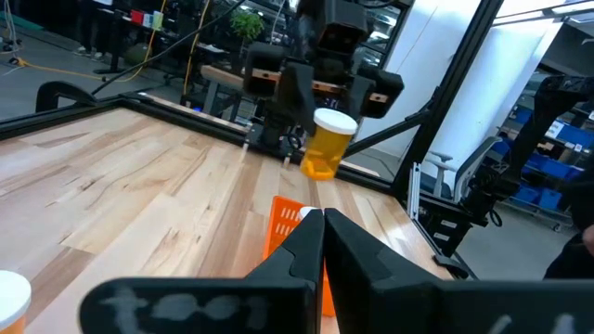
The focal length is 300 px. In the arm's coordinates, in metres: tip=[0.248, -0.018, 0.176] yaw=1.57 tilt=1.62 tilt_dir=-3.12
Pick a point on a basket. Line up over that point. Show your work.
Basket: at (284, 225)
Going straight down, the gripper lands: below the image
Offset right in the image ≈ 0.020 m
Offset up in the image ≈ 0.289 m
Image right, in the arm's axes = (cos(yaw), sin(yaw)) = (cos(1.57), sin(1.57)) = (0.001, 1.000)
Image up, in the arm's axes = (-sin(yaw), cos(yaw)) = (-1.000, 0.001)
Move = offset right · image right + offset up · image up = 0.020 · (0.001, 1.000) + 0.289 · (-1.000, 0.001) = (-0.289, 0.020) m
Target = tip + move = (0.248, -0.018) + (-0.289, 0.020) = (-0.041, 0.002) m
Length of the move = √((-0.289)² + 0.020²) = 0.290 m
Lined up before the move (within 0.02 m)? 0.290 ≥ 0.02, so no
